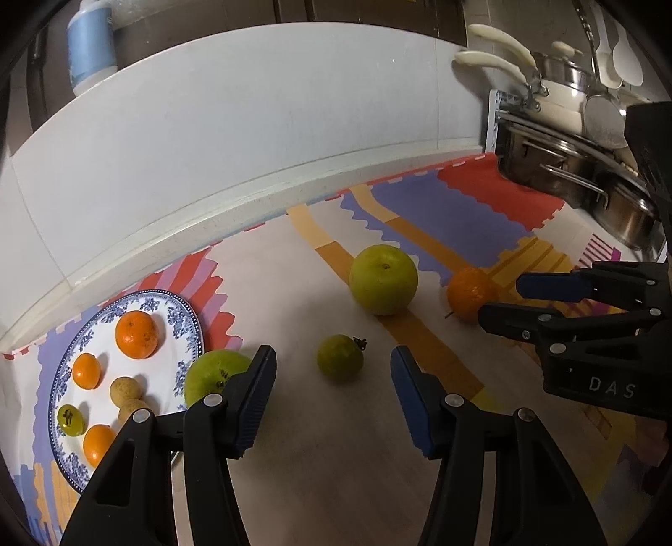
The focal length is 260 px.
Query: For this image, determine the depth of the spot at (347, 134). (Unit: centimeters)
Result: I'd estimate 28.8 centimeters.
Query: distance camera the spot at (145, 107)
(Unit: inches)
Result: Its depth is about 6.2 inches.
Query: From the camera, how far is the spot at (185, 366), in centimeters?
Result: I'd say 15.9 centimeters.
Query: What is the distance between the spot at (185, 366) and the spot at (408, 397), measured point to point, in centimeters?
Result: Best guess: 15.3 centimeters.
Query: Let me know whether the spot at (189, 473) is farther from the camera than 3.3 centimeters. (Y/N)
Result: Y
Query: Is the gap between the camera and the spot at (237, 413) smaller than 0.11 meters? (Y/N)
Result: Y
